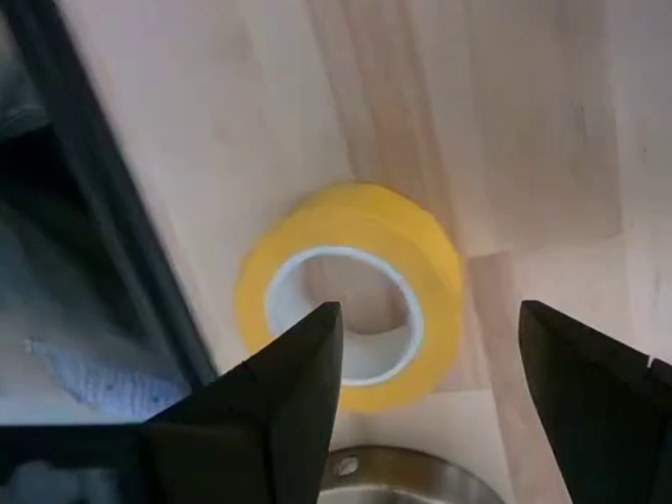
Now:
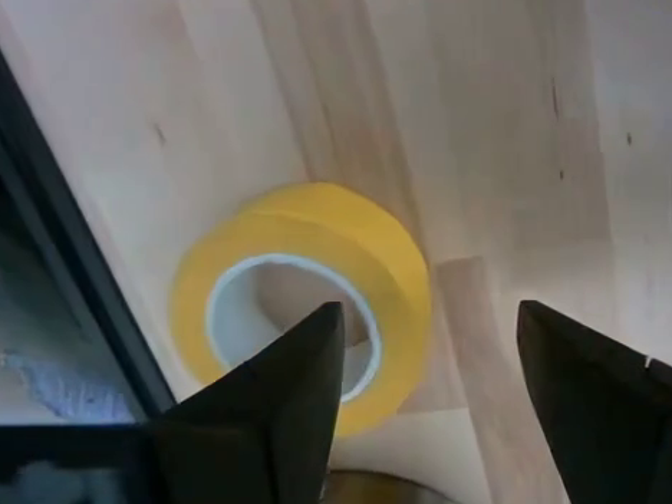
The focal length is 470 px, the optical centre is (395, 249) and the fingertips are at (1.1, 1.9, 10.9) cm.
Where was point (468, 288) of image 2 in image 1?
[495, 280]
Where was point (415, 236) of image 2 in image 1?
[450, 232]
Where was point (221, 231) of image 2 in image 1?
[281, 226]
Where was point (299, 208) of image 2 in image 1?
[349, 207]
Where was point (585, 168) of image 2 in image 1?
[602, 177]
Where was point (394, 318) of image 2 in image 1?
[433, 304]
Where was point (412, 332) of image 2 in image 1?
[448, 317]
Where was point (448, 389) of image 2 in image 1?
[475, 371]
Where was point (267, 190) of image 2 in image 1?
[319, 189]
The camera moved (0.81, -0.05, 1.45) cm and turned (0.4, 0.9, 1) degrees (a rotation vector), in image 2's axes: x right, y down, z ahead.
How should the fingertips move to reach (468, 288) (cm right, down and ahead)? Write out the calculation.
Match in image 1: (495, 280)
Lens distortion: small
Corrected for the turn = (495, 280) rotated by (-0.4, -0.9, -1) degrees = (488, 282)
Disparity in x = 488 - 468 = 20 px
Pixels from centre = 488 - 395 = 93 px
Depth = (focal length * move right - pixels from centre * move ahead) / disparity = (470 * 0.81 - 93 * 1.45) / 20 = (380.7 - 134.85) / 20 = 245.85 / 20 = 12.3 cm
Right of the camera = (x - centre x) * depth / focal length = (468 - 395) * 12.3 / 470 = 1.9 cm
Down from the camera = (y - centre y) * depth / focal length = (288 - 249) * 12.3 / 470 = 1.0 cm
From the fingertips = (right, down, depth) - fingertips = (1.9, 1.0, 12.3) - (1.1, 1.9, 10.9) = (0.8, -0.9, 1.4) cm
Is that point where the fingertips would close? no
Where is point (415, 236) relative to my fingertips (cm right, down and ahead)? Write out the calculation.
Match in image 1: (450, 232)
Lens distortion: small
Corrected for the turn = (450, 232) rotated by (-0.4, -0.9, -1) degrees = (442, 234)
Disparity in x = 442 - 415 = 27 px
Pixels from centre = 442 - 395 = 47 px
Depth = (focal length * move right - pixels from centre * move ahead) / disparity = (470 * 0.81 - 47 * 1.45) / 27 = (380.7 - 68.15) / 27 = 312.55 / 27 = 11.6 cm
Right of the camera = (x - centre x) * depth / focal length = (415 - 395) * 11.6 / 470 = 0.5 cm
Down from the camera = (y - centre y) * depth / focal length = (236 - 249) * 11.6 / 470 = -0.3 cm
From the fingertips = (right, down, depth) - fingertips = (0.5, -0.3, 11.6) - (1.1, 1.9, 10.9) = (-0.6, -2.2, 0.7) cm
Is that point where the fingertips would close? maybe
